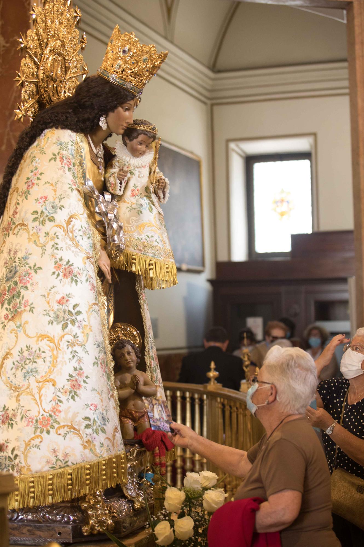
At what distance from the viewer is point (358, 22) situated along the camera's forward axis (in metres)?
6.05

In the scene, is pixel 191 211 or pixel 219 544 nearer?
pixel 219 544

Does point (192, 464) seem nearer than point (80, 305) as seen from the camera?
No

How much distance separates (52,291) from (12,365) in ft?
1.37

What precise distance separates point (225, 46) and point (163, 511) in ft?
34.9

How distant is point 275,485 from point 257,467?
0.17 meters

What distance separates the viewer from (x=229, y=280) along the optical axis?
12.0 m

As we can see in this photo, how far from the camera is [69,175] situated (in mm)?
3484

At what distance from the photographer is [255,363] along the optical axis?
302 inches

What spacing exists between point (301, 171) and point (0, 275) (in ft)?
34.3

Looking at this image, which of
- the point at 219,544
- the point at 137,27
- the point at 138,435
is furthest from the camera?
the point at 137,27

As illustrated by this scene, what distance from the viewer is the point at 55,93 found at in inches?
152

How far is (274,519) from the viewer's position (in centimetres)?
235

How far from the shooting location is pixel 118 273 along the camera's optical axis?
424 centimetres

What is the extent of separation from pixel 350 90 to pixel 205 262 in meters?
6.04

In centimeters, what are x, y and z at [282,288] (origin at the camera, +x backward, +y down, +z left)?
(-1177, 27, -184)

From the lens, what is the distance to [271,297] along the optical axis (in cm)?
1187

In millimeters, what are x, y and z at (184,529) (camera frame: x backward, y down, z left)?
(-2717, 1086, -10)

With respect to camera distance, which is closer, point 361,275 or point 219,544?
point 219,544

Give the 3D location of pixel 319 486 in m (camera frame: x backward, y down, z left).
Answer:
(-2.47, 0.82, -0.53)

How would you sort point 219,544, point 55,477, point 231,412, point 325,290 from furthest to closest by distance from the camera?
point 325,290, point 231,412, point 55,477, point 219,544

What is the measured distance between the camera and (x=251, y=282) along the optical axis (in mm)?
11977

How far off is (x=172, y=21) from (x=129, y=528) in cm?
911
